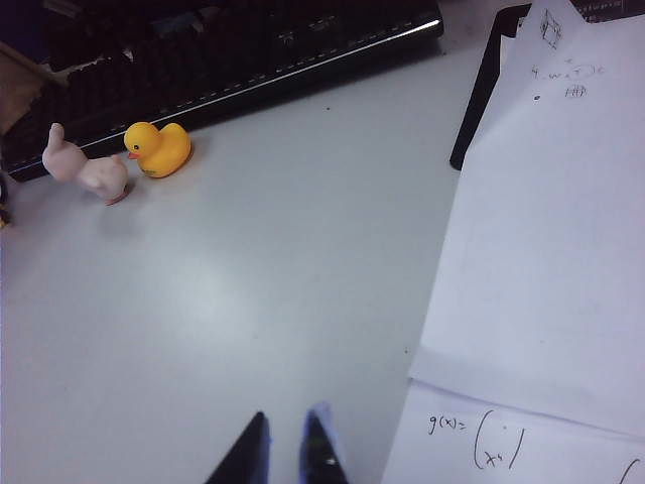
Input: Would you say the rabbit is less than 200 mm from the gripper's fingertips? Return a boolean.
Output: False
